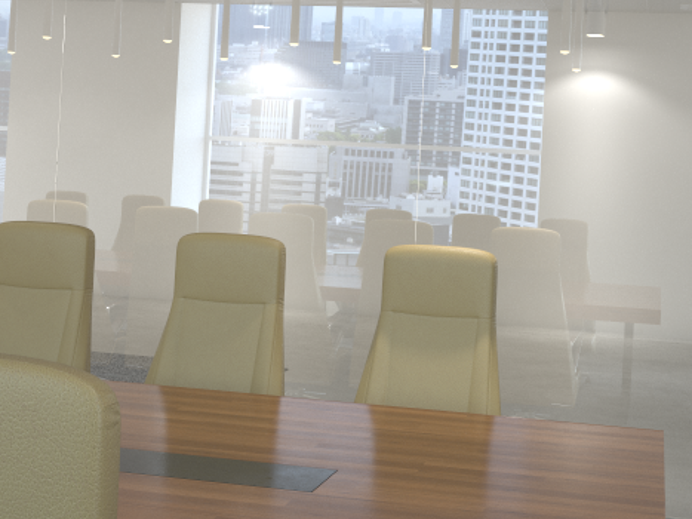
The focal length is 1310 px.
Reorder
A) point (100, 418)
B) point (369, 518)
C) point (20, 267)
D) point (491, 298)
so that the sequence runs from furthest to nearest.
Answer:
point (20, 267) → point (491, 298) → point (369, 518) → point (100, 418)

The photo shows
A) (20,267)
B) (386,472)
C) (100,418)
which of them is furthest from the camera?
(20,267)

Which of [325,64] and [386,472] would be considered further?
[325,64]

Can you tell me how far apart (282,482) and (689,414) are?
370 cm

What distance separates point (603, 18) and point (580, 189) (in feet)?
2.80

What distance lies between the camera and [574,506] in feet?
10.3

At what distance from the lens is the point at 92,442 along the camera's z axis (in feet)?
4.87

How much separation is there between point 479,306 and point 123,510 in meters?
2.30

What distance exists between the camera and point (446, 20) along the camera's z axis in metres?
6.62

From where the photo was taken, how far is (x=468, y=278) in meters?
4.93

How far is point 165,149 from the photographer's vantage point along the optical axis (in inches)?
276

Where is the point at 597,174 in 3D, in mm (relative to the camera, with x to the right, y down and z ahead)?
(1248, -422, 6481)

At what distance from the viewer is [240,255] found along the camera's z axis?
16.6ft

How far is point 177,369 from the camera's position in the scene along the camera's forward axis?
506 cm

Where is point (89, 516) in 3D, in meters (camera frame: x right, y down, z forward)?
(-0.29, 0.28, 1.49)

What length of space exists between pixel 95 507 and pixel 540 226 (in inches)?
206

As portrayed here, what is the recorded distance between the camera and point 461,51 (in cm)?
661

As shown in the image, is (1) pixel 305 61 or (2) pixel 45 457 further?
(1) pixel 305 61

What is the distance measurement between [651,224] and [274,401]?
109 inches

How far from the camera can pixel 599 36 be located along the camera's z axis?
645 cm

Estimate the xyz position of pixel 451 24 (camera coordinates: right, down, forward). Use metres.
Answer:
(0.54, -1.19, 6.62)

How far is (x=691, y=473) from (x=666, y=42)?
6.90 feet
